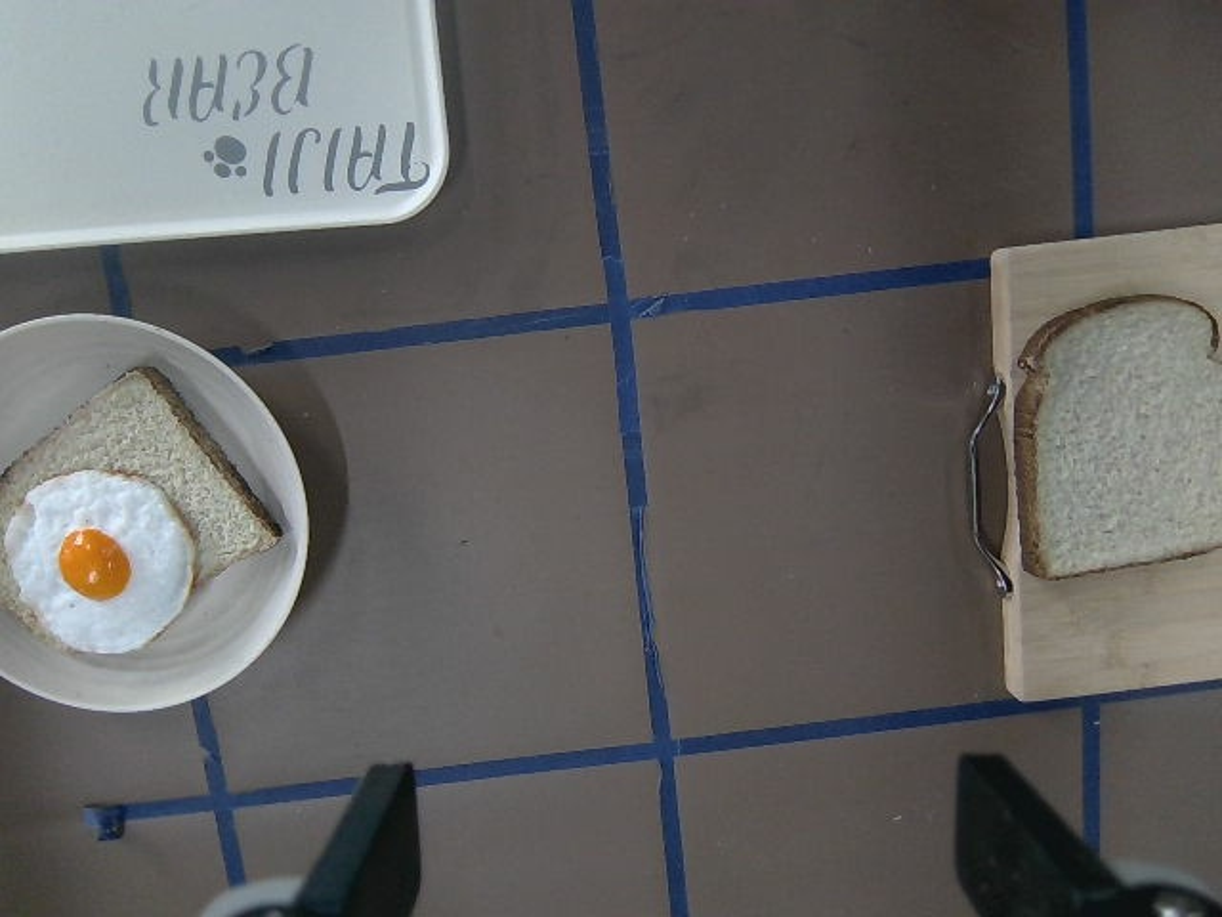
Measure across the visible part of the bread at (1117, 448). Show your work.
True size ≈ 13.3 cm
Edges: (1117, 298), (1117, 566)
Apparent size = 566 - 298 = 268 px
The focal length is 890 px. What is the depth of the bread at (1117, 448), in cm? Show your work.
Distance = focal length · true size / apparent size = 890 · 13.3 / 268 = 44.2 cm
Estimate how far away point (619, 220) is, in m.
0.43
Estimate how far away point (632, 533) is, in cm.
46.3
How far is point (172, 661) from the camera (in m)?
0.45
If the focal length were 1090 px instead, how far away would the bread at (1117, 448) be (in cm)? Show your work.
Distance = focal length · true size / apparent size = 1090 · 13.3 / 268 = 54.1 cm
